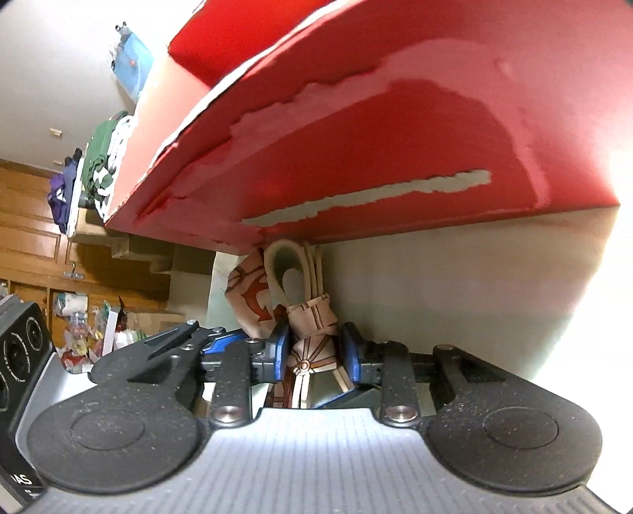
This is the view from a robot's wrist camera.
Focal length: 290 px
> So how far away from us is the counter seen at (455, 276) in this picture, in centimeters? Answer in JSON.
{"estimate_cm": 13.9}
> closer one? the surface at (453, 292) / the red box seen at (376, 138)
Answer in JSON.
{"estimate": "red box seen at (376, 138)"}
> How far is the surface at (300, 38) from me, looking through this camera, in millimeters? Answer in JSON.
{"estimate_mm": 41}
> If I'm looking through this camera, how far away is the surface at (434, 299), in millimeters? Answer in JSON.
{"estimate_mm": 145}
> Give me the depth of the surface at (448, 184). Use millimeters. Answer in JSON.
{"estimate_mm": 95}
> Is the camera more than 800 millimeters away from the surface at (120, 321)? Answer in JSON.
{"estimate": true}
